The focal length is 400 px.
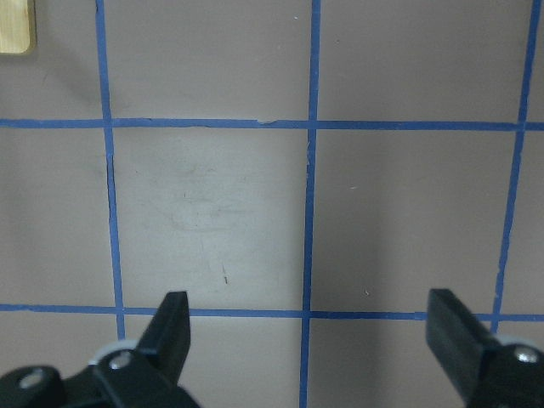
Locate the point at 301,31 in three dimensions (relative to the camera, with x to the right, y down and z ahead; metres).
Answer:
(0.025, -0.188, 0.438)

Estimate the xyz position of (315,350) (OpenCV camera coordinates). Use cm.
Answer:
(4.8, 19.1, 51.3)

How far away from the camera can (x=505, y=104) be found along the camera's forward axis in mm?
449

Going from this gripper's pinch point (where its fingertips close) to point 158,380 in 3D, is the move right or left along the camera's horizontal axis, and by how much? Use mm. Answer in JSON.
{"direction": "left", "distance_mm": 38}

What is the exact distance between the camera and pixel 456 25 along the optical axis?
0.434 metres

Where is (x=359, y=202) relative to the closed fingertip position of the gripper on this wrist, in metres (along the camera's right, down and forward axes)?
(0.084, -0.039, 0.315)

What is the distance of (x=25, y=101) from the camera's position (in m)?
0.458

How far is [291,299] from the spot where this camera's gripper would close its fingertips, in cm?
35.1

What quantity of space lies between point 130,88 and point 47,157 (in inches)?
5.16

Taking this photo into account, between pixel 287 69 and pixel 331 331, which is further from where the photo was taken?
pixel 331 331

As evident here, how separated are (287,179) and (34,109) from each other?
30.5cm

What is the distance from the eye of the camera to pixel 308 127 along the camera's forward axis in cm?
45.8

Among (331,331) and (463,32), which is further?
(331,331)

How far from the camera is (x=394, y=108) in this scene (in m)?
0.452

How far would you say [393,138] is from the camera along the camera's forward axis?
459mm

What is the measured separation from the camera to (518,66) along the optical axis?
0.441 m

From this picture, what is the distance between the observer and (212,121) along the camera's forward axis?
45.8 cm

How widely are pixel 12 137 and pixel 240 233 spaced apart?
291mm

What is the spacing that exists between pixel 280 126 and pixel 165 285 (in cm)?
24.3

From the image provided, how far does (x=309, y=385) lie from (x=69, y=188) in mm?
393

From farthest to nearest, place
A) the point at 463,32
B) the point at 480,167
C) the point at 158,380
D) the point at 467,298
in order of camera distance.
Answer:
the point at 467,298, the point at 480,167, the point at 463,32, the point at 158,380

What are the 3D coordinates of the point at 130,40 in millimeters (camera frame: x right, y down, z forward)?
(-165, -181, 443)

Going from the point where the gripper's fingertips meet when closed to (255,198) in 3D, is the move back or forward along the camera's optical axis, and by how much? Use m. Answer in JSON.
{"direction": "forward", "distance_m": 0.316}

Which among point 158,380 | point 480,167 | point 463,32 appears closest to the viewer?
point 158,380

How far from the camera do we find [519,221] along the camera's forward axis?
47.6cm

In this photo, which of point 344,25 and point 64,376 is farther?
point 64,376

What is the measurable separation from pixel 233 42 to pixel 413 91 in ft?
0.686
